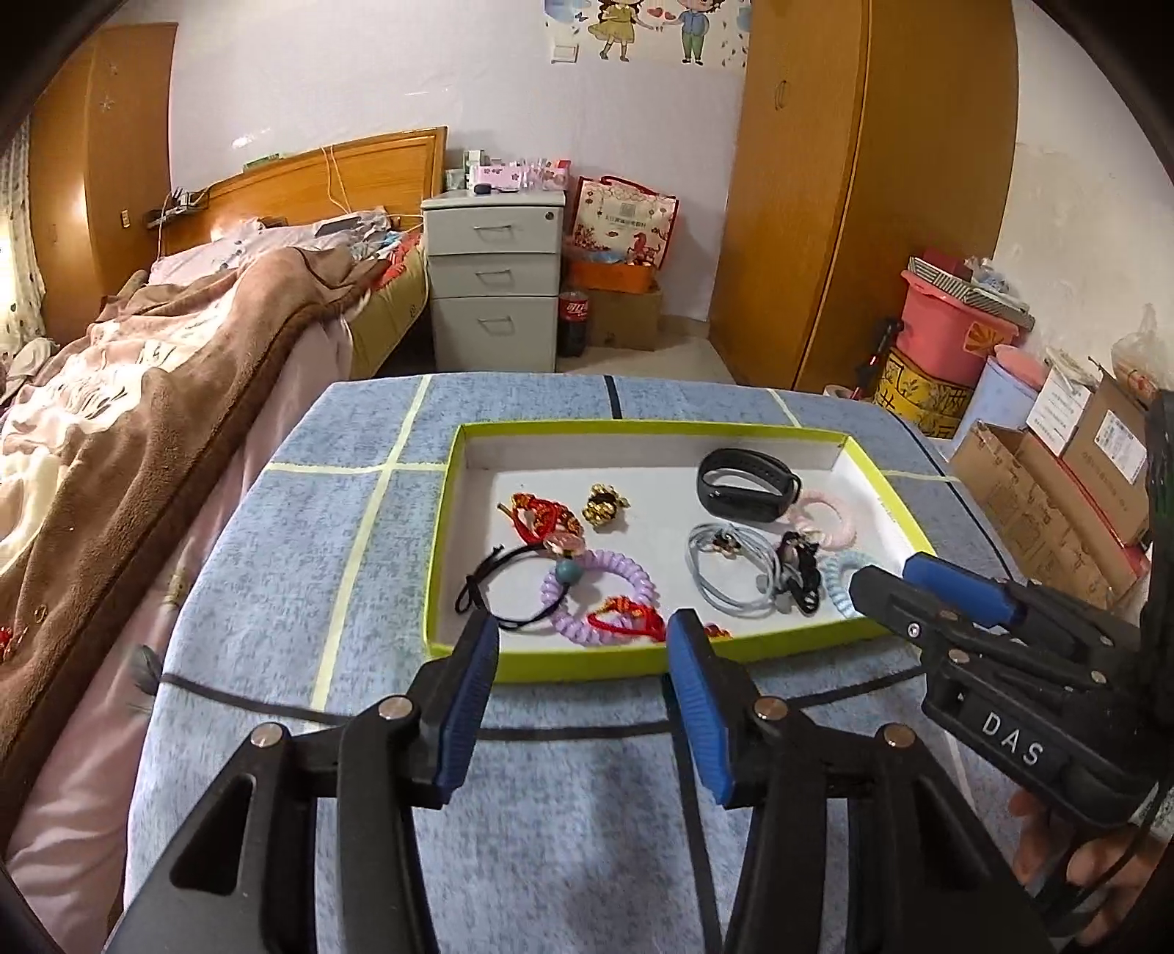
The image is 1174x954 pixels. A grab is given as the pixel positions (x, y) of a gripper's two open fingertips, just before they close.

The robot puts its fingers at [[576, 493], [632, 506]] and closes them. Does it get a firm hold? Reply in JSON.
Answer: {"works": true}

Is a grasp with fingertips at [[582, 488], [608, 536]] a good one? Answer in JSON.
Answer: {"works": true}

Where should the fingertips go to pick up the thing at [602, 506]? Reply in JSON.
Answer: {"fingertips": [[550, 491], [653, 533]]}

